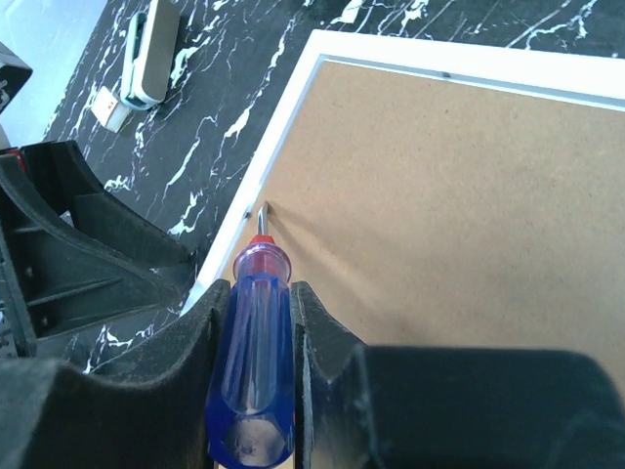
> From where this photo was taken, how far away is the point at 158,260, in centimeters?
31.0 cm
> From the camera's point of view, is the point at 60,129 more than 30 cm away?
Yes
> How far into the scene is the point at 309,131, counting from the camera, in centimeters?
26.0 cm
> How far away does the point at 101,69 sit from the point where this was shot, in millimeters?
504 mm
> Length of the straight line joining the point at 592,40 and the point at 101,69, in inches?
20.0 in
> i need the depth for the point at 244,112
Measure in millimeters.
317 mm
